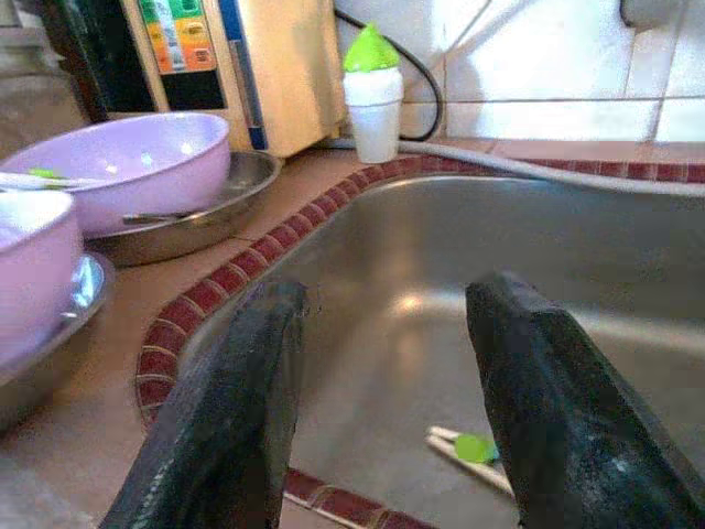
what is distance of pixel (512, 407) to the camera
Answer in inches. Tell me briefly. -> I'd say 2.8in.
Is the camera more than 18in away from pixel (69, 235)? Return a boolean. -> False
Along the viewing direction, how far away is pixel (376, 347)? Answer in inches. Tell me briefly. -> About 16.0in from the camera.
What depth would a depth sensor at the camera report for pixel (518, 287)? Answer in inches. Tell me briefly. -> Maybe 3.5in.
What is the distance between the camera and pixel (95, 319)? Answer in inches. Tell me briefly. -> I'd say 7.3in.
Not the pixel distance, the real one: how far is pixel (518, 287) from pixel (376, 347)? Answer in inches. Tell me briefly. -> approx 12.8in
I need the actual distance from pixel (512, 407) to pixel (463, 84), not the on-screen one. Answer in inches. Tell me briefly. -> Around 17.1in, point to point.
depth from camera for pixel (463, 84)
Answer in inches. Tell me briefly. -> Looks like 17.6in.
